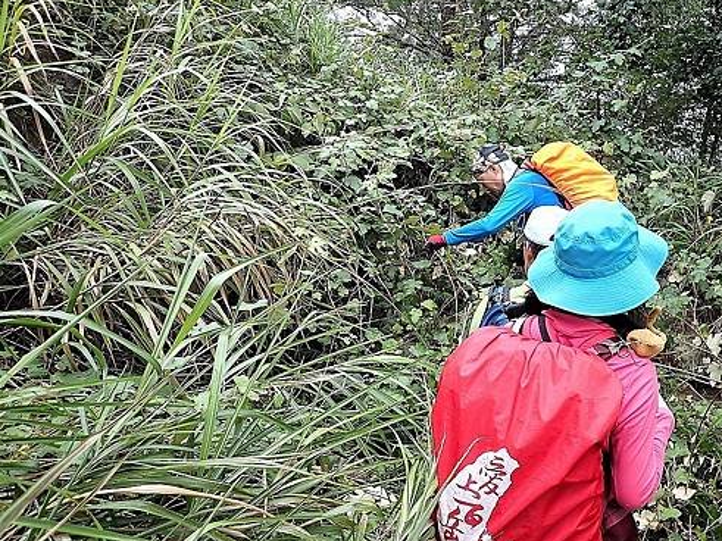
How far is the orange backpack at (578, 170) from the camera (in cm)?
338.7
